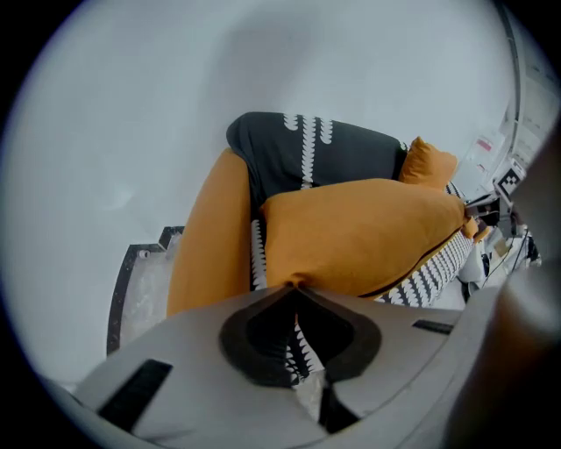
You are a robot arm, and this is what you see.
Input: Measured from the camera, is pixel x=358, y=127 farther than pixel x=301, y=105?
Output: yes
Input: From this vantage point, how far off is pixel x=262, y=148 in centimetres?
Output: 38.2 centimeters.
Input: Check whether pixel x=189, y=165 lies at a greater depth than pixel x=239, y=148.
Output: yes
Input: does the camera sit more than 70 centimeters from pixel x=306, y=128
Output: no
Input: how far away is pixel x=277, y=160 from the camera in this shot
Report lengths in centimetres.
Output: Somewhere near 41.3 centimeters.
